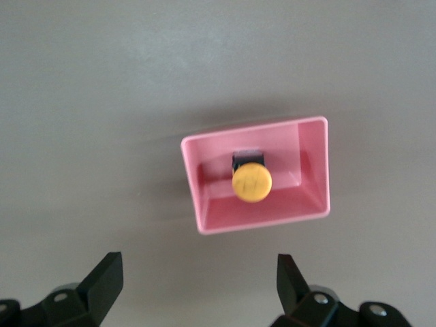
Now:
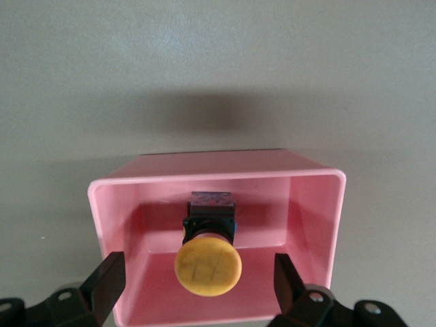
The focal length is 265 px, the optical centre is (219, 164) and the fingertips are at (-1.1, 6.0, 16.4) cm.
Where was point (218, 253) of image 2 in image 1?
[256, 171]
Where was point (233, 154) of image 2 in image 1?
[258, 121]
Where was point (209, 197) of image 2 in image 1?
[246, 151]
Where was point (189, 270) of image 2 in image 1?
[241, 184]
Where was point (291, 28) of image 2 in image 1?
[287, 36]
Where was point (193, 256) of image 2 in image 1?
[243, 175]
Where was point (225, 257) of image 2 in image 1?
[261, 173]
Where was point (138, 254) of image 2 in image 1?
[203, 195]
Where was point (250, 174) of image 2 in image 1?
[270, 125]
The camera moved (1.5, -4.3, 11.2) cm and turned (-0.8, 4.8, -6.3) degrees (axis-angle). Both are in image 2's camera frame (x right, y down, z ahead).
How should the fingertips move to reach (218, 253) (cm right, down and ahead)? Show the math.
Match in image 1: (256, 171)
Lens distortion: small
Corrected for the turn = (256, 171) rotated by (0.8, -4.8, 6.3) degrees = (233, 170)
Shift in y = 170 − 253 = -83 px
Pixels from centre = 170 − 164 = 6 px
Depth = (focal length × move down − pixels from centre × move ahead) ÷ shift = (265 × (-4.3) − 6 × 11.2) ÷ (-83) = (-1139.5 − 67.2) ÷ (-83) = -1206.7 ÷ (-83) = 14.5 cm
Right of the camera = (x − centre x) × depth ÷ focal length = (218 − 219) × 14.5 ÷ 265 = -0.1 cm
Down from the camera = (y − centre y) × depth ÷ focal length = (253 − 164) × 14.5 ÷ 265 = 4.9 cm
From the fingertips = (right, down, depth) − fingertips = (-0.1, 4.9, 14.5) − (-1.1, 6.0, 16.4) = (1.0, -1.1, -1.9) cm
Is that point where the fingertips would close? maybe
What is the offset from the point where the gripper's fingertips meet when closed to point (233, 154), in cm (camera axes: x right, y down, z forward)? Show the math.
Match in image 1: (258, 121)
Lens distortion: small
Corrected for the turn = (258, 121) rotated by (0.8, -4.8, 6.3) degrees = (240, 121)
Shift in y = 121 − 154 = -33 px
Pixels from centre = 121 − 164 = -43 px
Depth = (focal length × move down − pixels from centre × move ahead) ÷ shift = (265 × (-4.3) − (-43) × 11.2) ÷ (-33) = (-1139.5 − (-481.6)) ÷ (-33) = -657.9 ÷ (-33) = 19.9 cm
Right of the camera = (x − centre x) × depth ÷ focal length = (233 − 219) × 19.9 ÷ 265 = 1.1 cm
Down from the camera = (y − centre y) × depth ÷ focal length = (154 − 164) × 19.9 ÷ 265 = -0.8 cm
From the fingertips = (right, down, depth) − fingertips = (1.1, -0.8, 19.9) − (-1.1, 6.0, 16.4) = (2.2, -6.8, 3.5) cm
Is that point where the fingertips would close? no
